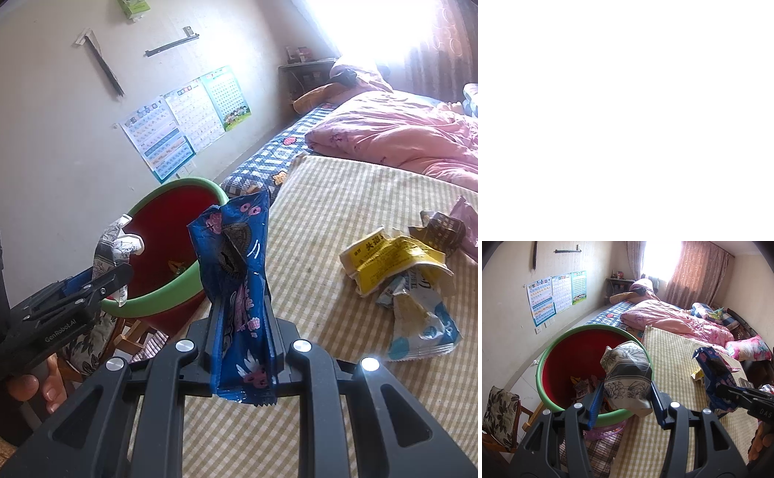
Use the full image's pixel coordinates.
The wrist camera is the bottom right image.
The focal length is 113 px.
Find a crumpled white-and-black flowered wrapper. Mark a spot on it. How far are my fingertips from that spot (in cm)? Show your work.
Where the fingertips would meet: at (627, 384), depth: about 13.1 cm
Crumpled white-and-black flowered wrapper: at (628, 376), depth: about 9.9 cm
Forward = object depth - fingertip depth = 9.9 - 13.1 = -3.2 cm
Right of the fingertips: about 0.1 cm
Down from the fingertips: about -1.7 cm
Straight-line distance = sqrt(forward^2 + right^2 + down^2) = sqrt((-3.2)^2 + 0.1^2 + (-1.7)^2) = 3.6 cm
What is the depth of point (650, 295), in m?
1.482
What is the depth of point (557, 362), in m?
0.239
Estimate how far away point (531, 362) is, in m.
1.094
